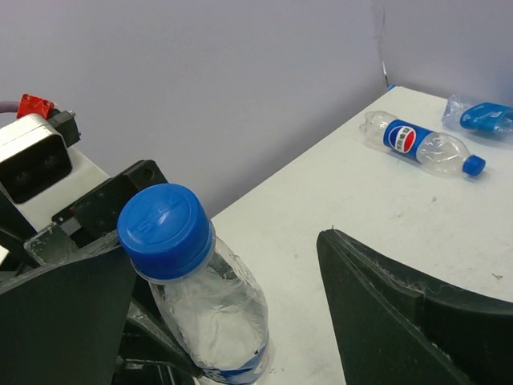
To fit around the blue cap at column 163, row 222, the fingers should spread 0.028m.
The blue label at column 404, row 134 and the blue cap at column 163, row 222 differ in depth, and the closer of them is the blue cap.
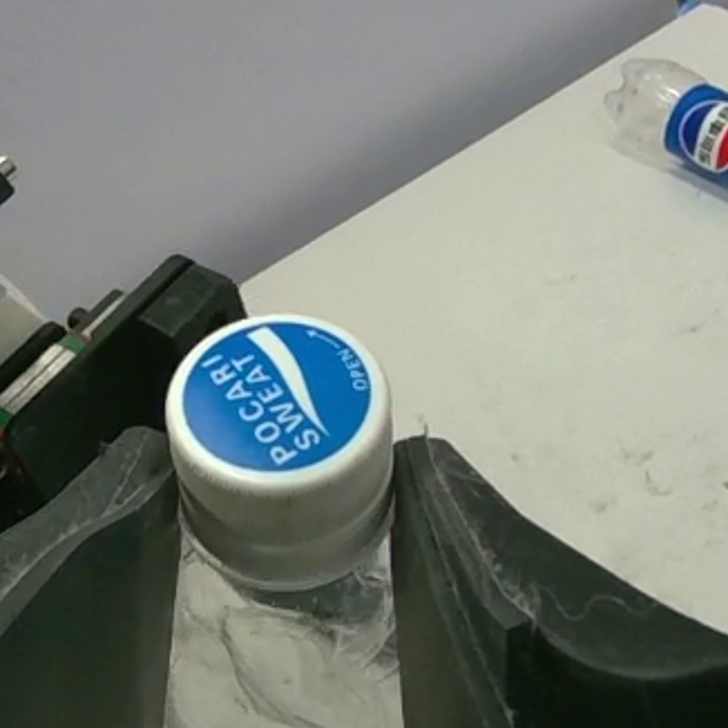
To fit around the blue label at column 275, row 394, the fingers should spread 0.023m.
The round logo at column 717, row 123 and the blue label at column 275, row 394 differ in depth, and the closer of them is the blue label.
